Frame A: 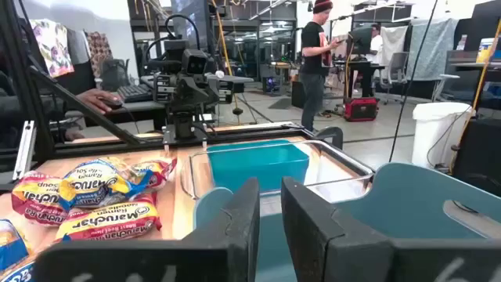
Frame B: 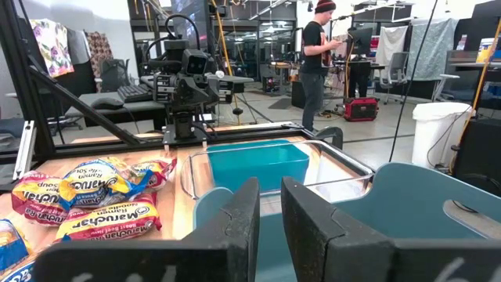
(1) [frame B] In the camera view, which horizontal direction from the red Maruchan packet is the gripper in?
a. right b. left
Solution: a. right
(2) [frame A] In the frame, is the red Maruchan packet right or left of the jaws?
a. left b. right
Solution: a. left
